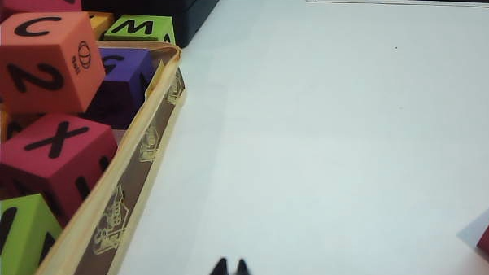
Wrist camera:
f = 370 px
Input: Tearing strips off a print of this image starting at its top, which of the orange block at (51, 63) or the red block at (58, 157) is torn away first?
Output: the orange block
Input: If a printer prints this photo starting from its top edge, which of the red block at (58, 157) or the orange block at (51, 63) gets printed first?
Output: the orange block
